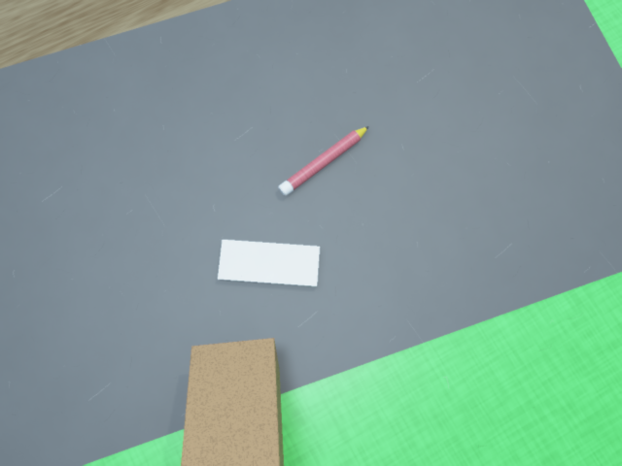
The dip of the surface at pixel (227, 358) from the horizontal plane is 32 degrees.
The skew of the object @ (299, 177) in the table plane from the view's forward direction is 52 degrees.
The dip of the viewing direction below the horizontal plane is 75 degrees.
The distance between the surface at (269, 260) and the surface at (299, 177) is 7.3 cm.
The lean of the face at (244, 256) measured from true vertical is 90 degrees.
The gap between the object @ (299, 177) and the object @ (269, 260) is 4.1 cm.
